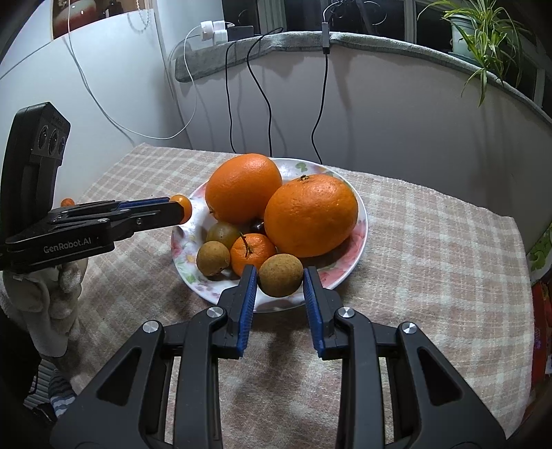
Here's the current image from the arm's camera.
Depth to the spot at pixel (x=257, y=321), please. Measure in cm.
Approximately 15.1 centimetres.
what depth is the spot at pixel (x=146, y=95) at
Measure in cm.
Approximately 42.3 centimetres.
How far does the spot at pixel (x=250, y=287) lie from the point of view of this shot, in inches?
Approximately 3.9 inches.
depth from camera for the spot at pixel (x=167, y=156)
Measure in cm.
Approximately 36.7 centimetres.
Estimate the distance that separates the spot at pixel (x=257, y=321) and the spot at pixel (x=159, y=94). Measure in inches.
Approximately 24.4 inches.
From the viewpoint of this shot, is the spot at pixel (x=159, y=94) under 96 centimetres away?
Yes.
